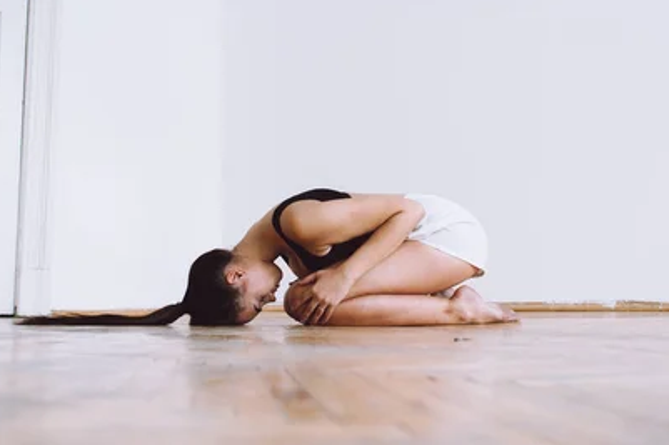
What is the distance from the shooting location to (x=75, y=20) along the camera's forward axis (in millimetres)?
3340

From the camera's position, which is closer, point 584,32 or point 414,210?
point 414,210

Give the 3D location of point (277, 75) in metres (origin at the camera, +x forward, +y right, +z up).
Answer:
(4.09, -0.29, 0.75)

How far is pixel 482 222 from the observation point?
13.1 ft

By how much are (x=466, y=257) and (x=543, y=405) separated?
5.67 ft

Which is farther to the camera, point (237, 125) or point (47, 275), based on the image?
point (237, 125)

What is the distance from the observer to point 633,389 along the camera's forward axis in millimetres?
511

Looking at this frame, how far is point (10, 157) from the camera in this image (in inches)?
118

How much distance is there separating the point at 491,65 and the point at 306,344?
126 inches

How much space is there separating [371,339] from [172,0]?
2.97 meters

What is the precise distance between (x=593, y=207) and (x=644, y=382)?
3.58m

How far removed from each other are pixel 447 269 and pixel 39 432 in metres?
1.83

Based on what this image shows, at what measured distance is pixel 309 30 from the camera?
13.4 ft

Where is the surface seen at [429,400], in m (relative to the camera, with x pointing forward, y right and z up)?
(0.44, 0.05, -0.10)

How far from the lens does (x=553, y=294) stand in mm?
3905

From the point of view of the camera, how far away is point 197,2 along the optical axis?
13.0ft

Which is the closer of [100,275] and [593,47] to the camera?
[100,275]

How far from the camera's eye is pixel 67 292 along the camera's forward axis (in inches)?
126

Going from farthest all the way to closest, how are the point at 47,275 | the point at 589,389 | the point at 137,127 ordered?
the point at 137,127 > the point at 47,275 > the point at 589,389

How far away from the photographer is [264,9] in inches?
162

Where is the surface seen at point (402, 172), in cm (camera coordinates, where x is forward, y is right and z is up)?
(401, 34, 25)

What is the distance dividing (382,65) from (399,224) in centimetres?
228

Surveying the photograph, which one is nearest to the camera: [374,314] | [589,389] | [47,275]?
[589,389]
